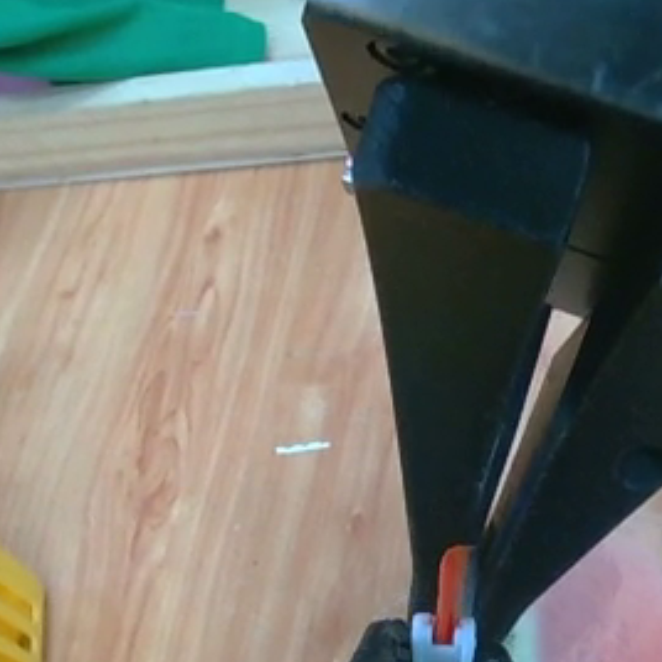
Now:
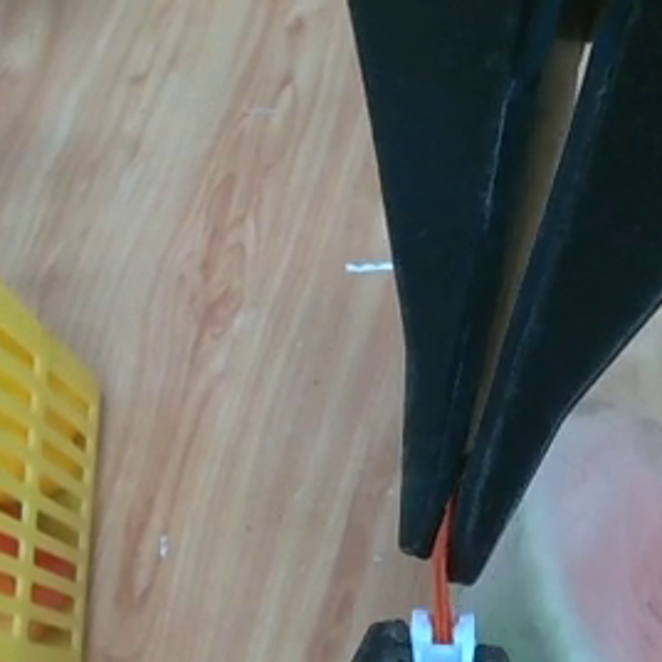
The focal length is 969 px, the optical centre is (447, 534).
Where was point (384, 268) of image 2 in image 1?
[314, 447]
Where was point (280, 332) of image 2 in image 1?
[217, 517]
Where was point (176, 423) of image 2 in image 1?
[120, 615]
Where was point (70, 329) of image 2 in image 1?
[11, 533]
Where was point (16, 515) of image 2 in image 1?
out of view
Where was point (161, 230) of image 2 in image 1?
[97, 431]
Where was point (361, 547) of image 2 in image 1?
out of view
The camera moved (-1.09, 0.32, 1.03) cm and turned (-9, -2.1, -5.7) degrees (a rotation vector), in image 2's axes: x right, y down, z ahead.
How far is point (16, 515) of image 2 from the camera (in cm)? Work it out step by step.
In image 1: out of view, so can't triangulate
Estimated depth ≈ 36.6 cm
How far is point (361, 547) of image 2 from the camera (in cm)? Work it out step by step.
In image 1: out of view, so can't triangulate
Estimated depth ≈ 41.4 cm
